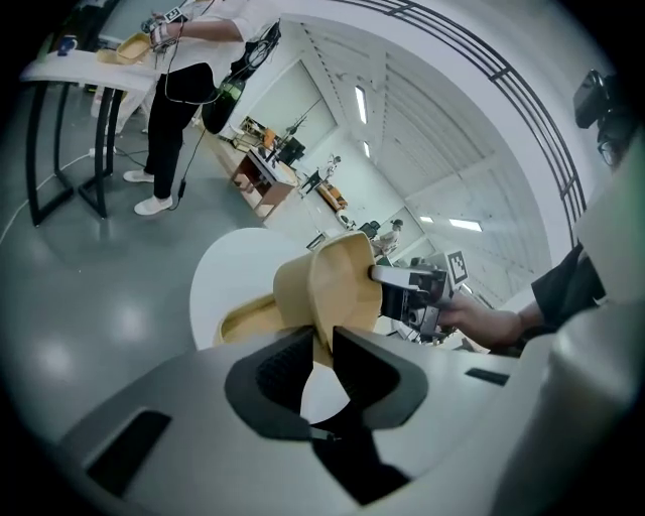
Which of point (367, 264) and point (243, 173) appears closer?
point (367, 264)

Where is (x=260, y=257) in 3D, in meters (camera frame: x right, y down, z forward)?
(-0.145, 0.003, 0.347)

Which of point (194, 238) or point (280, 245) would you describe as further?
point (194, 238)

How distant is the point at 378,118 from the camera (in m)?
2.71

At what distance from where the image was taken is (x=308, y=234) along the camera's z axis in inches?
117.11

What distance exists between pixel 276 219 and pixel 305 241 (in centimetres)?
63.5

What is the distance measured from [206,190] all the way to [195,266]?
832mm

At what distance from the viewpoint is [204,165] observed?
1.32m

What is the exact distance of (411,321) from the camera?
0.755ft

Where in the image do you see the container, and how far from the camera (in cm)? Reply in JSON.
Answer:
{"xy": [343, 287], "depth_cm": 19.7}

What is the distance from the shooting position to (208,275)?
0.22 metres

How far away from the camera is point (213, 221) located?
1.07 m

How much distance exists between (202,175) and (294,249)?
1584 millimetres

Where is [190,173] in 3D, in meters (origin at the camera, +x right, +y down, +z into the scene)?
(-1.273, -0.808, 1.108)

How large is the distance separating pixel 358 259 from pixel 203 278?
9.53 inches

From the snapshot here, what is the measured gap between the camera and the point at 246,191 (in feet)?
6.54

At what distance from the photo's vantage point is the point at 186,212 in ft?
2.96
